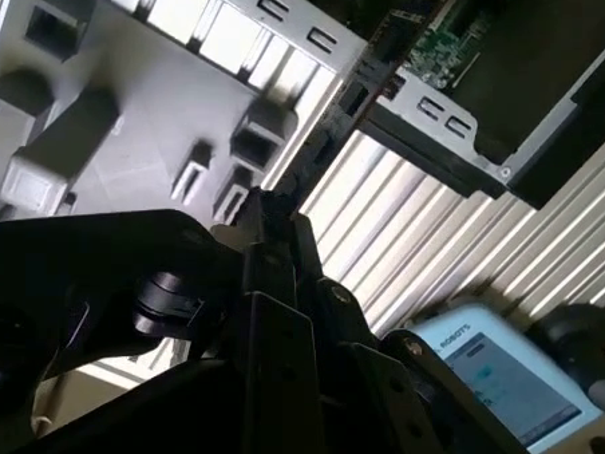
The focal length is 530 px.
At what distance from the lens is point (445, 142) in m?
0.232

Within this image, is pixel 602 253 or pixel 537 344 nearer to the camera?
pixel 602 253

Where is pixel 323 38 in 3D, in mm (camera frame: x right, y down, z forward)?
(8, -72, 207)

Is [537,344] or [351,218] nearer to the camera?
[351,218]

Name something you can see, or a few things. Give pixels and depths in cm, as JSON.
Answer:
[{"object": "ram", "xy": [348, 98], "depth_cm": 15.5}]

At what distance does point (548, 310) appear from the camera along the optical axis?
50.6 cm

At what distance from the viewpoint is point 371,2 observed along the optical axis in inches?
13.78

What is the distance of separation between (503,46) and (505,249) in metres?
0.192

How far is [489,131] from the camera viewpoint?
0.291 m

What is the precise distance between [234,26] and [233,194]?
116 millimetres

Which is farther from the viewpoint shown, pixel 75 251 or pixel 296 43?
pixel 296 43

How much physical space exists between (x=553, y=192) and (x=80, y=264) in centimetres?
22.4

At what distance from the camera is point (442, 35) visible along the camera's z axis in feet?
1.190

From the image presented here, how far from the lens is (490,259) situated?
0.471m

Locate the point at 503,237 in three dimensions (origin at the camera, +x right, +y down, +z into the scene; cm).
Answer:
(17.1, 1.0, 46.4)

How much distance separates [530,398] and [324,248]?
0.259 meters

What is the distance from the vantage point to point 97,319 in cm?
8.8

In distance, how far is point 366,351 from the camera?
9.7cm
